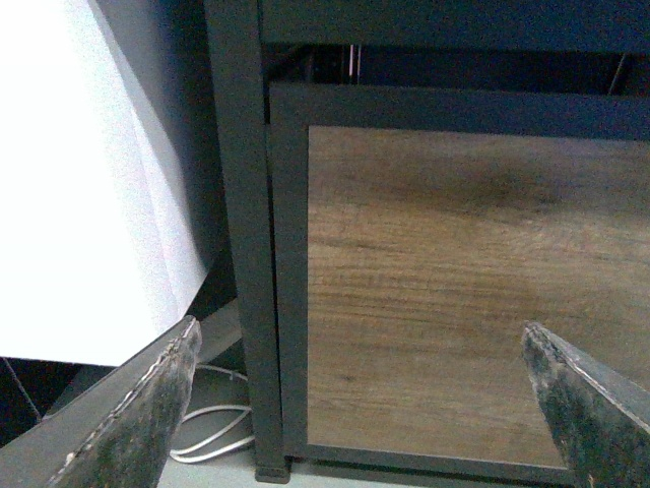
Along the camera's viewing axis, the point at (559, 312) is 37.2 centimeters out.
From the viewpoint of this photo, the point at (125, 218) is 29.3 centimeters away.
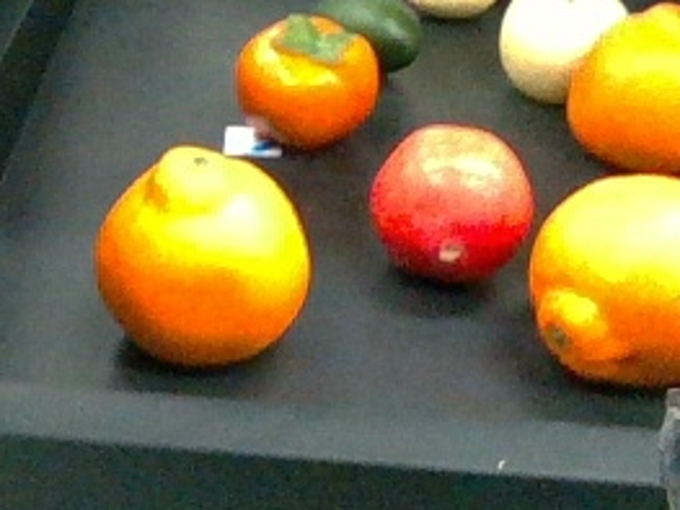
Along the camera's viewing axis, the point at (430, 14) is 84.2 centimeters out.
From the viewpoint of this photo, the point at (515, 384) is 48.1 centimeters away.
